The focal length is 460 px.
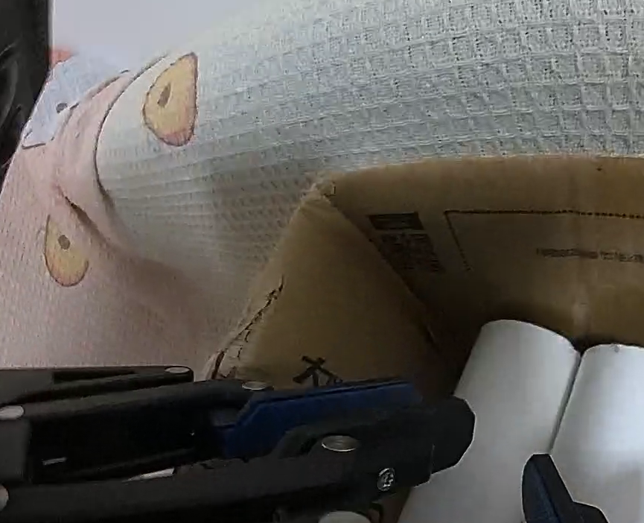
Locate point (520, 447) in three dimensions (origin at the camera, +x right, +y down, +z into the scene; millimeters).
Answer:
(68, 64, 138)

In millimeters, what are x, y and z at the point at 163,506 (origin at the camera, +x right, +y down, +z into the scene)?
(-28, 38, 64)

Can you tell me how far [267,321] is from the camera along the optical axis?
0.147 m

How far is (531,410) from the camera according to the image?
142 mm

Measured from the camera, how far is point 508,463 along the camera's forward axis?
13.7cm

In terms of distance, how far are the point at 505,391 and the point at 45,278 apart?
409 mm

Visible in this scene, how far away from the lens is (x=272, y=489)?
0.236 feet

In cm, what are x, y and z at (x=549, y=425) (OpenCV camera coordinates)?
(7.9, 5.7, 13.9)

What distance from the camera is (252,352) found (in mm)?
143

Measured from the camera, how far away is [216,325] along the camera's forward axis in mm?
359

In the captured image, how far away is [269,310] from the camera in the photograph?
14.8 cm

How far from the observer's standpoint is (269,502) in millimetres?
71

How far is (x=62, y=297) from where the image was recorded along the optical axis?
1.277 feet
